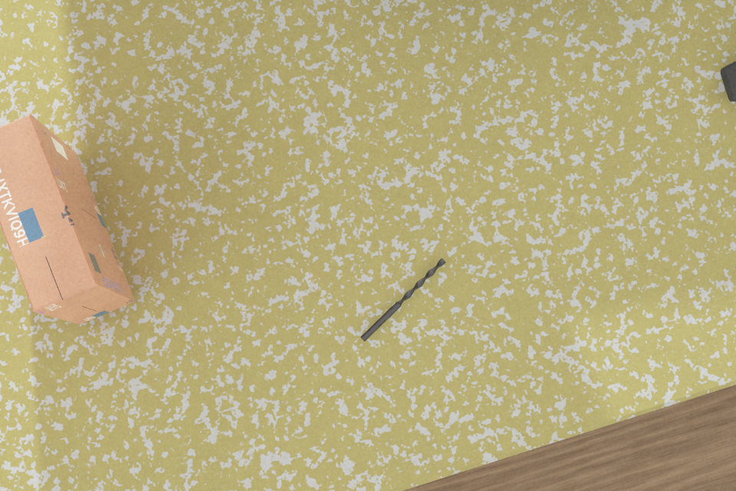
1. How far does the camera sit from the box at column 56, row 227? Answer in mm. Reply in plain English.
As far as I can tell, the box at column 56, row 227 is 511 millimetres from the camera.
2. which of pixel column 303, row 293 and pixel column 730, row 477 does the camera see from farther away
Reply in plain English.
Comparing pixel column 730, row 477 and pixel column 303, row 293, the more distant object is pixel column 730, row 477.
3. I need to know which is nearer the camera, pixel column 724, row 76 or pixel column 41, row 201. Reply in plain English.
Of pixel column 724, row 76 and pixel column 41, row 201, the camera is closer to pixel column 41, row 201.
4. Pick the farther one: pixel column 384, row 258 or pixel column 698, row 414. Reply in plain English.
Between pixel column 384, row 258 and pixel column 698, row 414, the one lying at greater depth is pixel column 698, row 414.
